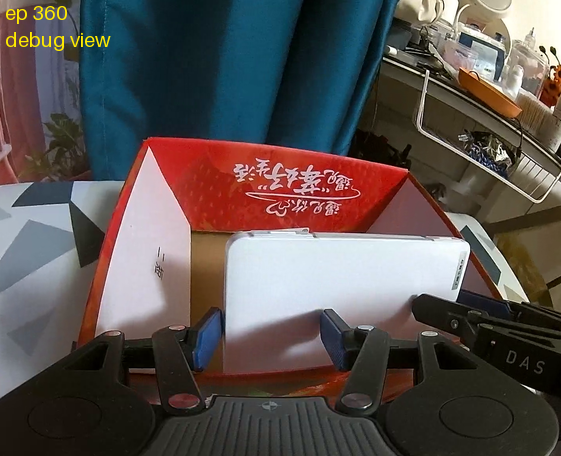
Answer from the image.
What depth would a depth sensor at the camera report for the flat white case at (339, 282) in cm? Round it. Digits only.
15
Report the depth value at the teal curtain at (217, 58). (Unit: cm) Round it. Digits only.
28
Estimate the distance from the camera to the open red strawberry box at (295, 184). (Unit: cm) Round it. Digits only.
32
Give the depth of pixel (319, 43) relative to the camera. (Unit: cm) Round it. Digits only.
32
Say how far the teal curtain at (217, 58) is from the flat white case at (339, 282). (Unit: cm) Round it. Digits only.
27
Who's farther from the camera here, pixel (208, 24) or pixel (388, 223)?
pixel (388, 223)
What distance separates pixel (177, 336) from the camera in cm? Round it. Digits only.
9
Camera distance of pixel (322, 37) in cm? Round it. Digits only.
31
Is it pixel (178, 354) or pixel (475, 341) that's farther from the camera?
pixel (475, 341)
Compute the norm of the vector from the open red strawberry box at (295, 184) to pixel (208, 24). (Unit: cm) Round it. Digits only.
20
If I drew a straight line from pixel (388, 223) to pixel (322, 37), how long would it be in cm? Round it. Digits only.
25
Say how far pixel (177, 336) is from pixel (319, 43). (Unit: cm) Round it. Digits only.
36
